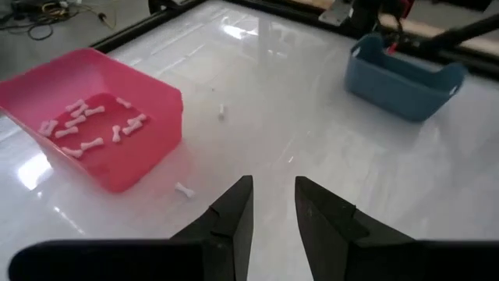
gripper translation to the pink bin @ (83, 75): left: 24.4 cm, up: 2.5 cm, forward: 26.0 cm
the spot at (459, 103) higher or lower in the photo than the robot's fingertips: higher
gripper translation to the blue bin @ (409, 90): right: 20.2 cm, up: 0.7 cm, forward: 24.6 cm
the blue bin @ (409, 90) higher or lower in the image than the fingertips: higher
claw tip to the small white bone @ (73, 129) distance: 31.6 cm
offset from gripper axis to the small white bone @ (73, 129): left: 23.7 cm, down: 3.8 cm
